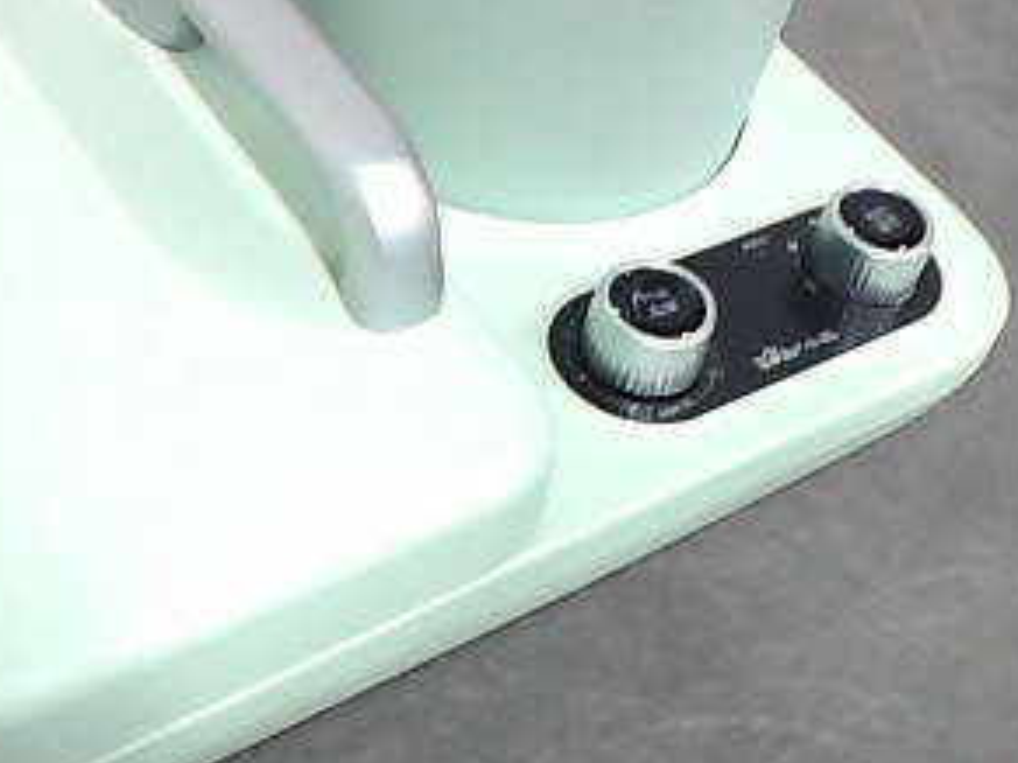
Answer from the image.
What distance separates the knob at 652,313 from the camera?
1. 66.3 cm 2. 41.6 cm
2. 41.6 cm
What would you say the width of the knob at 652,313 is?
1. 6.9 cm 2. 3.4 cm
2. 3.4 cm
